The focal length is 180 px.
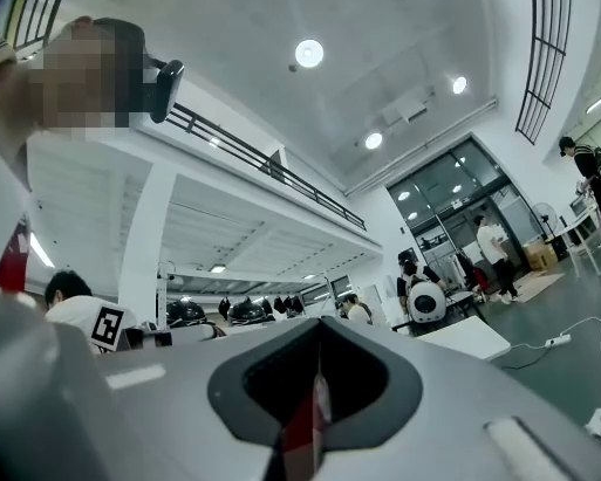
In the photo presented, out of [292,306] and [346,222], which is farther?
[346,222]

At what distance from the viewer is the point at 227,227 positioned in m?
2.514

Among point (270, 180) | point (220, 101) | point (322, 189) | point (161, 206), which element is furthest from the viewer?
point (322, 189)

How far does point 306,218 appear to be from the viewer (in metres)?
2.529

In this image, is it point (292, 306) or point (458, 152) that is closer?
point (292, 306)

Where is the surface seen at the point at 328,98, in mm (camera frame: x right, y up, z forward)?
(601, 3506, 3588)

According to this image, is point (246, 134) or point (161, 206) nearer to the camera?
point (161, 206)

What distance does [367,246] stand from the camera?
159.99 inches

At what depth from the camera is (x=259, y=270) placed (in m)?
4.204

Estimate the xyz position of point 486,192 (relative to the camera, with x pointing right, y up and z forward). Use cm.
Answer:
(505.1, 129.2, 316.6)

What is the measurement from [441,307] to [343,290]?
4.729 metres

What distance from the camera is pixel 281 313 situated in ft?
7.356

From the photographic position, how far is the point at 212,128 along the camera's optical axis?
6.895ft

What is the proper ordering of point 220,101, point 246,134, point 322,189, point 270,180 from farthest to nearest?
point 322,189
point 246,134
point 220,101
point 270,180

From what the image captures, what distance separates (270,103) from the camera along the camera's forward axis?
3327 mm

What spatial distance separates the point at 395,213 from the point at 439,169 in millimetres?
2109

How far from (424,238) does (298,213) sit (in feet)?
13.242

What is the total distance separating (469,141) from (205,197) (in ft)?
23.125

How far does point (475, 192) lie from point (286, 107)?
550.7cm

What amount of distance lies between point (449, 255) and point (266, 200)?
4544 millimetres

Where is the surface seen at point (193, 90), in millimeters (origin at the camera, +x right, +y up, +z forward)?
(-2086, 2725, 2455)

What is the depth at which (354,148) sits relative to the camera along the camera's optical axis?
16.621 feet

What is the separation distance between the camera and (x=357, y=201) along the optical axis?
575.0 cm
